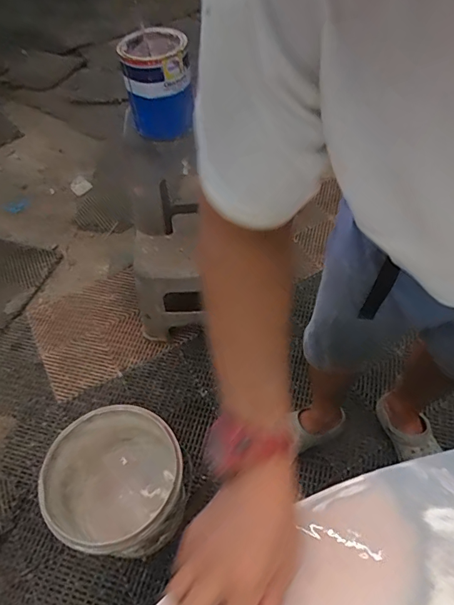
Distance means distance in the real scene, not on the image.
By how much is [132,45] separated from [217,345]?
0.987 m

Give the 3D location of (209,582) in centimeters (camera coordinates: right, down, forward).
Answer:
(-1.4, 22.7, 36.1)

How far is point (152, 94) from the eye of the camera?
1056mm

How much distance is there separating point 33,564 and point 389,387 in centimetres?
106.8

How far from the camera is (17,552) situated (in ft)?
3.687

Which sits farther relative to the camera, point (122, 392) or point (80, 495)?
point (122, 392)

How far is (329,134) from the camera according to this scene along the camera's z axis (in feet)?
0.890

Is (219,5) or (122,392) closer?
(219,5)

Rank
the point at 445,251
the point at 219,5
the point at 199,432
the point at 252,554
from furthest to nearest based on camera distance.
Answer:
the point at 199,432
the point at 252,554
the point at 445,251
the point at 219,5

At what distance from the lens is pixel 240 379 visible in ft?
1.317

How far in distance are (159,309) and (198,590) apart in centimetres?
101.7

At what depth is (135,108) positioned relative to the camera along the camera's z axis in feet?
3.561

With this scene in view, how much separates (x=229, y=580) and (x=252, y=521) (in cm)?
4.7

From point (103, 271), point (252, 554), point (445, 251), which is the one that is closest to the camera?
point (445, 251)

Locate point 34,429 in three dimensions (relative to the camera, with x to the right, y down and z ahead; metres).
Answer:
(-0.571, 0.376, 1.324)

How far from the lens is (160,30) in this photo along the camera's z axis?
104.0 centimetres

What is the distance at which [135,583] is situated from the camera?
42.22 inches

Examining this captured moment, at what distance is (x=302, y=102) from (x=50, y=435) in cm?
129.7

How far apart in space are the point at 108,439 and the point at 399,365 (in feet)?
2.823

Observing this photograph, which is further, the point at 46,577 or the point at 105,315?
the point at 105,315

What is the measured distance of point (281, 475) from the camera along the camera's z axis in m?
0.394

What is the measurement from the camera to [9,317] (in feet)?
5.105

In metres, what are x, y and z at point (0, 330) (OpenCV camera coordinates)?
(-0.777, 0.098, 1.532)
